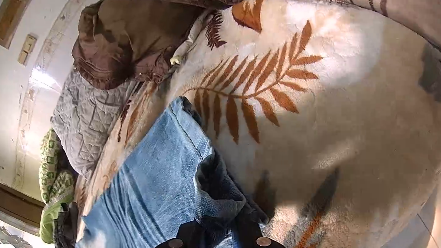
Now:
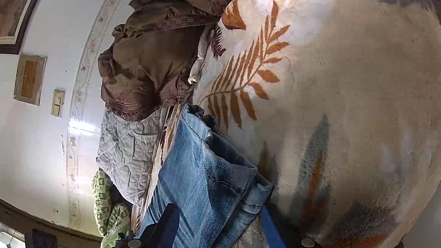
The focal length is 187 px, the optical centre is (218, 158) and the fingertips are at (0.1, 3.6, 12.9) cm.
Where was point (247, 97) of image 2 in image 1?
[250, 111]
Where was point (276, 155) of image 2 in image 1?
[278, 189]
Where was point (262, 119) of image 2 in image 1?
[266, 144]
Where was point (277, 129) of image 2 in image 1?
[283, 163]
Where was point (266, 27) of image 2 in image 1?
[293, 45]
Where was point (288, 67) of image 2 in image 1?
[312, 102]
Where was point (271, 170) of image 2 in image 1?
[267, 201]
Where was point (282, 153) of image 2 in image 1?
[285, 190]
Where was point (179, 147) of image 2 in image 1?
[157, 143]
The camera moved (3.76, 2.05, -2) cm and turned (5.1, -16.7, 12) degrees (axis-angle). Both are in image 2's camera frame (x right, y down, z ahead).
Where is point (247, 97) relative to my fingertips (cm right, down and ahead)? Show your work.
Match in image 1: (250, 111)
Lens distortion: small
Without the rotation = (250, 111) rotated by (-5.1, 16.7, -12) degrees = (299, 113)
Shift in x = 299 - 247 = 52 px
Pixels from centre = 299 - 218 = 81 px
Depth = (focal length * move right - pixels from centre * move ahead) / shift = (187 * 3.76 - 81 * (-2)) / 52 = (703.12 - (-162)) / 52 = 865.12 / 52 = 16.6 cm
Right of the camera: about 2.7 cm
Down from the camera: about -5.7 cm
From the fingertips = (right, down, depth) - fingertips = (2.7, -5.7, 16.6) - (0.1, 3.6, 12.9) = (2.6, -9.3, 3.7) cm
If I closed now, would that point be between the fingertips? no
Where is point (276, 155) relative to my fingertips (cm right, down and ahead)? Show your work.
Match in image 1: (278, 189)
Lens distortion: small
Without the rotation = (278, 189) rotated by (-5.1, 16.7, -12) degrees = (356, 191)
Shift in x = 356 - 276 = 80 px
Pixels from centre = 356 - 218 = 138 px
Depth = (focal length * move right - pixels from centre * move ahead) / shift = (187 * 3.76 - 138 * (-2)) / 80 = (703.12 - (-276)) / 80 = 979.12 / 80 = 12.2 cm
Right of the camera: about 4.0 cm
Down from the camera: about -0.2 cm
From the fingertips = (right, down, depth) - fingertips = (4.0, -0.2, 12.2) - (0.1, 3.6, 12.9) = (3.9, -3.8, -0.7) cm
If I closed now, would that point be between the fingertips? no
